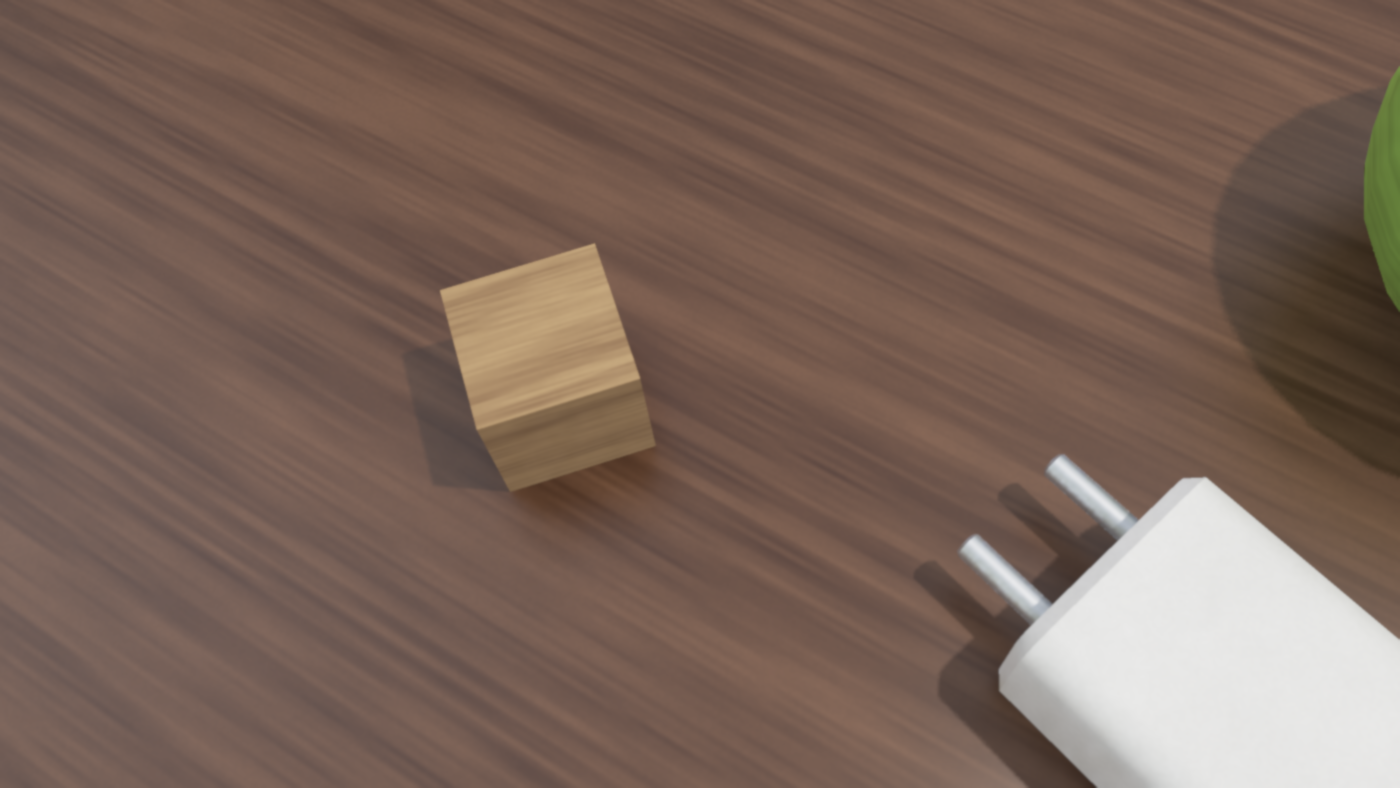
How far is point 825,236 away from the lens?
22.9 centimetres

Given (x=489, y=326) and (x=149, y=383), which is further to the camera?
(x=149, y=383)

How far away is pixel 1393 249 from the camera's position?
0.19 m

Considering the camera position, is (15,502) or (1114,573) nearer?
(1114,573)

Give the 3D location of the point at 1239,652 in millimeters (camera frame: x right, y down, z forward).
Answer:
(71, 34, 167)

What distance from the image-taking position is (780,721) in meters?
0.19

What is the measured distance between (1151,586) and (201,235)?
0.582 feet

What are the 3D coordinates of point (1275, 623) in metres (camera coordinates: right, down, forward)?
(0.077, 0.031, 0.168)

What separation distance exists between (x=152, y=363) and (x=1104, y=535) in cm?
16.7

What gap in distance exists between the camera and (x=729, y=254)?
228 millimetres

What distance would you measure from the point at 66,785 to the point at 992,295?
0.557 ft

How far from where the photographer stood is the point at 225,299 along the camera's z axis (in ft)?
0.76

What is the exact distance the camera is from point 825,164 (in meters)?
0.24

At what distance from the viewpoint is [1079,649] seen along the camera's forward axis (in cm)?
16.8

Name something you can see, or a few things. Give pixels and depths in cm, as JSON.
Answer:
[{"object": "cube", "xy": [548, 368], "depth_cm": 19.2}]

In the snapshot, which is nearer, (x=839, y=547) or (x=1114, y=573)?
(x=1114, y=573)

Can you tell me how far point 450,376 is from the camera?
221mm
